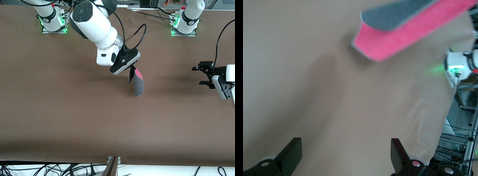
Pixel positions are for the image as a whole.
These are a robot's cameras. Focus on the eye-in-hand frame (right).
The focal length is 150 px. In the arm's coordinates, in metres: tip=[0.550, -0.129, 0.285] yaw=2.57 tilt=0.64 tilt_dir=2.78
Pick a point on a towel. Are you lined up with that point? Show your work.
Towel: pixel (409, 25)
Spot straight below the gripper: (288, 112)
Gap right in the image ≈ 0.192 m
Gap up in the image ≈ 0.190 m
Image right, in the arm's axes = (cos(yaw), sin(yaw)) = (cos(2.57), sin(2.57)) = (-0.841, 0.541)
Image up, in the arm's axes = (-sin(yaw), cos(yaw)) = (-0.541, -0.841)
Move = gap right · image right + gap up · image up = 0.192 · (-0.841, 0.541) + 0.190 · (-0.541, -0.841) = (-0.264, -0.056) m
Target = tip + move = (0.550, -0.129) + (-0.264, -0.056) = (0.286, -0.185) m
Distance to move = √((-0.264)² + (-0.056)²) = 0.270 m
Lined up (within 0.02 m)? 0.270 ≥ 0.02, so no
